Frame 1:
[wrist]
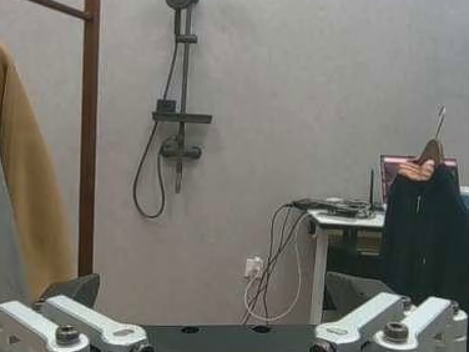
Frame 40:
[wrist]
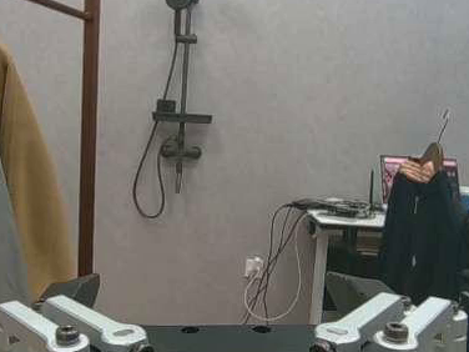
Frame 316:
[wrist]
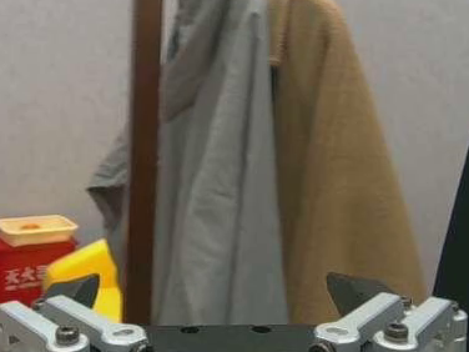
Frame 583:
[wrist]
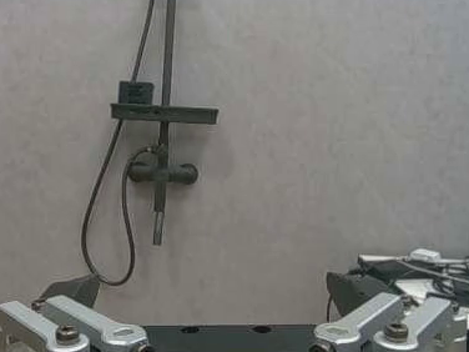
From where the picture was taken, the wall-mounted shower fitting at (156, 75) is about 1.35 m away.
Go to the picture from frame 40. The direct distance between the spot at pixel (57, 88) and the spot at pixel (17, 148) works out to 1.54 m.
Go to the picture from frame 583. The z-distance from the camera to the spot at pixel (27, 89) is 1.32 m.
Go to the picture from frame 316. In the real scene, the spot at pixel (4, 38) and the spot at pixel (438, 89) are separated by 1.59 m, point to point.
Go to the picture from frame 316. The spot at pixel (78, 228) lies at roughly 2.12 m from the camera.
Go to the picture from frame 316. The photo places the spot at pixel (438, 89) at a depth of 1.69 m.
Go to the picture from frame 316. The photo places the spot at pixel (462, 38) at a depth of 1.65 m.
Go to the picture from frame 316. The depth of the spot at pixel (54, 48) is 1.96 m.
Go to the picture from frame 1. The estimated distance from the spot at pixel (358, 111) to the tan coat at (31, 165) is 1.81 m.
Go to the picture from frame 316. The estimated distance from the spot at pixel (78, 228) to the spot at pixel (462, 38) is 1.64 m.
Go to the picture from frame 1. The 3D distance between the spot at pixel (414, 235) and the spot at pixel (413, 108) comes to 1.24 m.
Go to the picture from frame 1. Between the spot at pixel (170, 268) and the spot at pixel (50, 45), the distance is 1.22 m.
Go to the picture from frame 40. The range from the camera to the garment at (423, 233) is 1.28 m.
